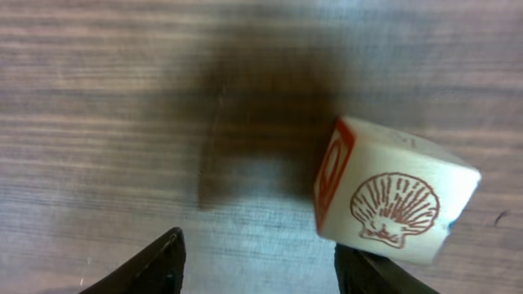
fingertip-to-whitish block distance:
5.2 cm
